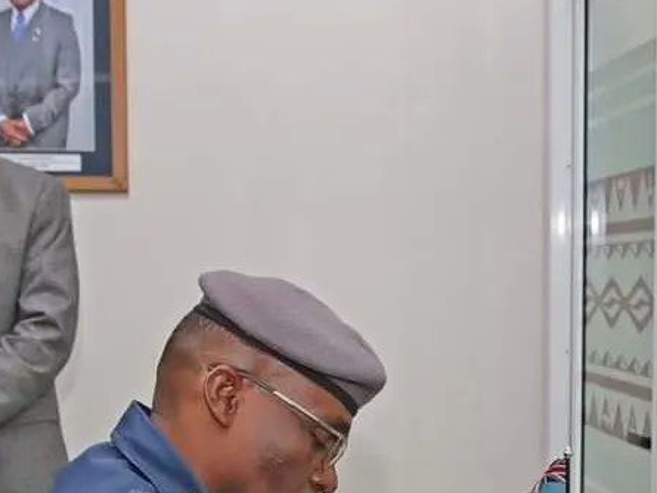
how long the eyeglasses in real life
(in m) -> close to 0.13 m
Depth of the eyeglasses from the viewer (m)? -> About 1.96 m.
